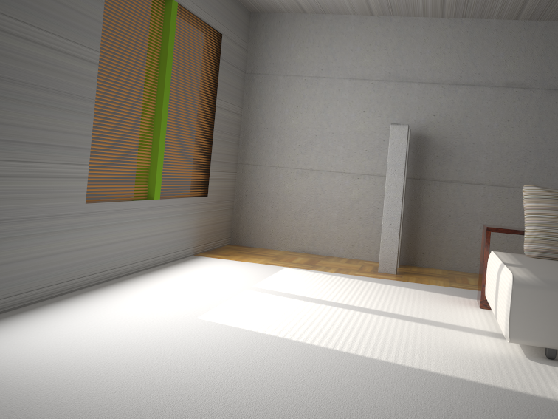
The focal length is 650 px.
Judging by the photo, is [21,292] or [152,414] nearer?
[152,414]

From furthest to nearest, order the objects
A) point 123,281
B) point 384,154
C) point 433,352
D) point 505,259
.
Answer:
point 384,154
point 123,281
point 505,259
point 433,352

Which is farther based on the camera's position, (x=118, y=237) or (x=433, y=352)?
(x=118, y=237)

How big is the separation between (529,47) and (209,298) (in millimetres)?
5198

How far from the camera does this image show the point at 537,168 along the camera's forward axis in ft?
25.9

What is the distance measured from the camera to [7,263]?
4.16 m

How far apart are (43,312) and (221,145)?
410 cm

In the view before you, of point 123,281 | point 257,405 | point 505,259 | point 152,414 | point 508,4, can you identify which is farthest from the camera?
point 508,4

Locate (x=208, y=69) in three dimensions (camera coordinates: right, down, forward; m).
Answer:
(-0.82, -1.62, 7.49)

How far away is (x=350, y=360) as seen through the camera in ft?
12.6

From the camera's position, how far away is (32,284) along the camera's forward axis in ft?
14.6

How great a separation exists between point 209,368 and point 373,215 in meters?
5.21

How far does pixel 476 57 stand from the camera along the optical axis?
315 inches

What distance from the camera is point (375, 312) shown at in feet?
17.2

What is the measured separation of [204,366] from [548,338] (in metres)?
2.19

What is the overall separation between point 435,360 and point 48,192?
2767 mm

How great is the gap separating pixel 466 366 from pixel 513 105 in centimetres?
490

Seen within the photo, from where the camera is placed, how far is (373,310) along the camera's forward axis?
530 cm

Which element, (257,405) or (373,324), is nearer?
(257,405)

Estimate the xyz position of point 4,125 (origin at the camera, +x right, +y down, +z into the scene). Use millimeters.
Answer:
(-1677, -509, 3949)

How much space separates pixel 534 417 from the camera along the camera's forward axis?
3.17 metres

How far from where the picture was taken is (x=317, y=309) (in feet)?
16.9

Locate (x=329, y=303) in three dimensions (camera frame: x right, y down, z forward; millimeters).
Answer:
(415, 764, 5435)
